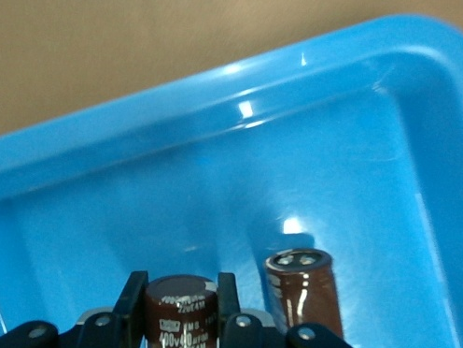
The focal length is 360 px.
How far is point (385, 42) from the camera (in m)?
0.138
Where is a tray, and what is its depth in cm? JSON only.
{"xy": [347, 143], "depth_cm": 17.0}
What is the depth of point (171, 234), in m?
0.175
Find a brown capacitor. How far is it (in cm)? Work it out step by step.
Pixel: (301, 288)
Opposite edges: (271, 300), (335, 290)
Apparent span = √((335 - 271)² + (300 - 290)²) = 65 px
Physical span ≈ 2.7 cm
Distance = focal length × physical span / apparent span = 360 × 2.7 / 65 = 15.0 cm
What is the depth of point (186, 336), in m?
0.130
